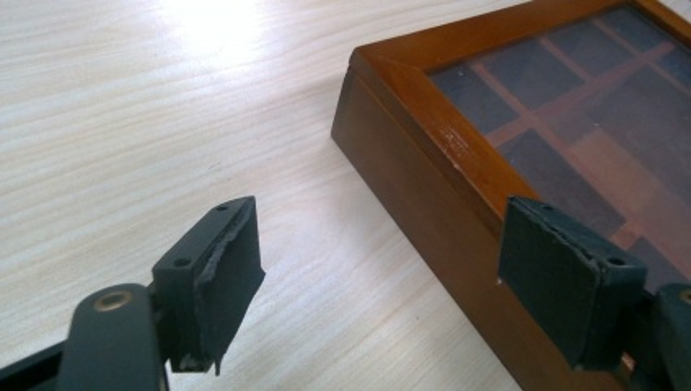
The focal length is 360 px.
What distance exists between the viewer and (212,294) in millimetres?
68

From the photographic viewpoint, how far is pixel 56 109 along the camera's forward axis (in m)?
0.181

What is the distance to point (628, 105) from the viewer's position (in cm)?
19.8

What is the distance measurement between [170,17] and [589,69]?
265mm

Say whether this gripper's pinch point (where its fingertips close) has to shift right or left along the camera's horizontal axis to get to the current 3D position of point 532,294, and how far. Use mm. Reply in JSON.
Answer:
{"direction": "right", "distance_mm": 34}

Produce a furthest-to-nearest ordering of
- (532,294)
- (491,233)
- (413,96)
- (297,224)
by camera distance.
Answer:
1. (297,224)
2. (413,96)
3. (491,233)
4. (532,294)

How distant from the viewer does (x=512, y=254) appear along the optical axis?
91mm

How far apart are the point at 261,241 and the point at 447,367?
0.102 meters

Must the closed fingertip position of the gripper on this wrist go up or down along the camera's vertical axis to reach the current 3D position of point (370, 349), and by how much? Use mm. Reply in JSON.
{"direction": "down", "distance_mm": 60}

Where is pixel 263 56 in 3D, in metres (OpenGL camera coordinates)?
(-0.054, 0.092, -0.232)

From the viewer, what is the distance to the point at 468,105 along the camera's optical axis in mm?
169

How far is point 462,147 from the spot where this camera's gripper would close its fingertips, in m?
0.059

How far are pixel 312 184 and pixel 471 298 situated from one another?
0.097 m

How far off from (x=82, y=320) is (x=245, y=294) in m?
0.033

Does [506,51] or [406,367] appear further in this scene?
[506,51]

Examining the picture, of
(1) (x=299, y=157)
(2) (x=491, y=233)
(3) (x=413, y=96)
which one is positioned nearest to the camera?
(2) (x=491, y=233)

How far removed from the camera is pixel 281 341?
0.149m

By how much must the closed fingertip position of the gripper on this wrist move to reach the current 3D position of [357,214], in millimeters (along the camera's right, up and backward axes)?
(-3, -2, -74)

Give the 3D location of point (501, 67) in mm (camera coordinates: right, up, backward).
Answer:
(83, 69, -188)

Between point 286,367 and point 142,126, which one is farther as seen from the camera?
point 142,126

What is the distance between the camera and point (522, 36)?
201mm

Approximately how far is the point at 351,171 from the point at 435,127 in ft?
0.207

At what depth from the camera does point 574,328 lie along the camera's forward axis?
0.228 feet

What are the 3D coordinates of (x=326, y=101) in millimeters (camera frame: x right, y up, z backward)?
(-12, 59, -223)

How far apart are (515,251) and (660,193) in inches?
5.33

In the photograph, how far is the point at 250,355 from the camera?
0.144m

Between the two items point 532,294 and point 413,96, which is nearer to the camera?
point 532,294
